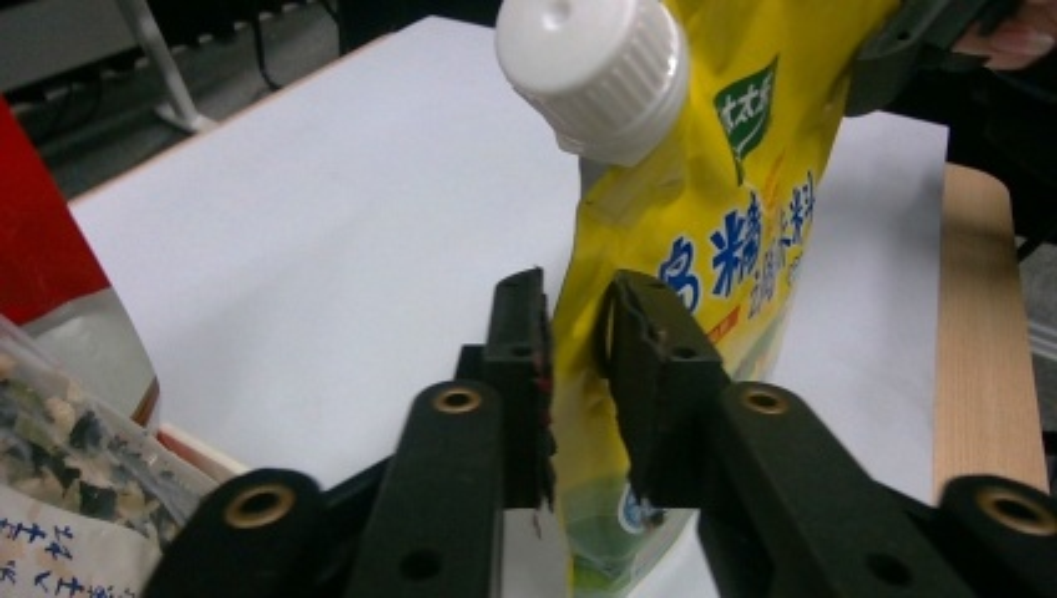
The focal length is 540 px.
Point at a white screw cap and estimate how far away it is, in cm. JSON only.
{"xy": [597, 68], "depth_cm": 7.9}
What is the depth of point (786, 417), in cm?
6.8
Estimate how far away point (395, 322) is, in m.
0.281
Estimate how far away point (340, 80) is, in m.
0.466
